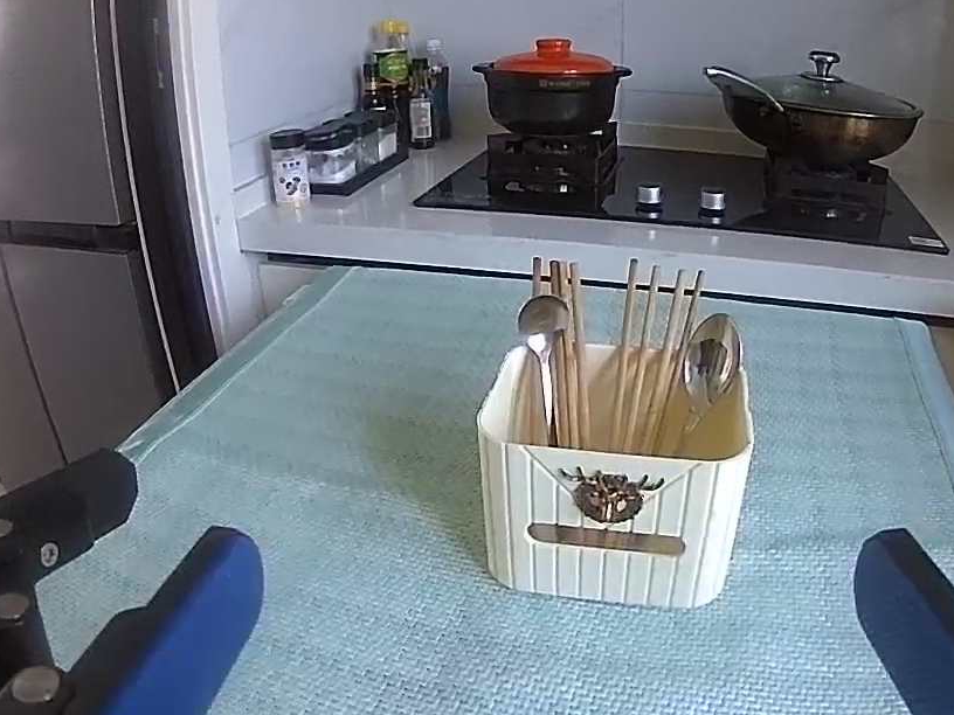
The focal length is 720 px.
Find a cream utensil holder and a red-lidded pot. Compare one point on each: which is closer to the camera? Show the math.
Cream utensil holder: at (582, 523), depth ≈ 41.4 cm
Red-lidded pot: at (551, 91), depth ≈ 103.4 cm
Comparison: 41.4 < 103.4
Closer: cream utensil holder
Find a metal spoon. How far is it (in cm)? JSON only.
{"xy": [544, 318], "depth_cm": 48.8}
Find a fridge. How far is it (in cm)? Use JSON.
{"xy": [37, 229], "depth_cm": 101.8}
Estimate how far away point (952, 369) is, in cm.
70.1
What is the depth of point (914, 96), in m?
1.193
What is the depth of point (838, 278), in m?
0.809
